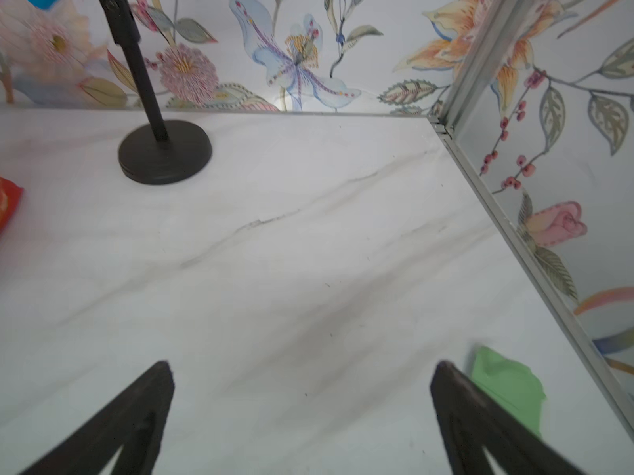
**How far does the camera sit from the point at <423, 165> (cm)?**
39.3 cm

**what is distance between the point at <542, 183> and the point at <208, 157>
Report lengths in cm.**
44.5 cm

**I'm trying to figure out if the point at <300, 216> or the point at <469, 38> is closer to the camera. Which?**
The point at <300, 216>

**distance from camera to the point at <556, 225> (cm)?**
35.6 cm

